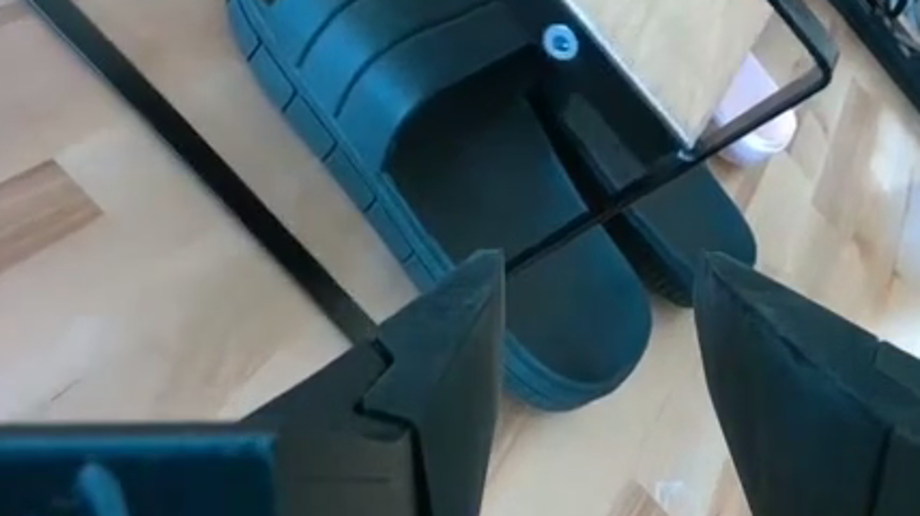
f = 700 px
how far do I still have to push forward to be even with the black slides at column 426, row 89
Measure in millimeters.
143 mm
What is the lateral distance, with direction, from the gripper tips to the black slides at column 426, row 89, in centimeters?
left: 5.0 cm
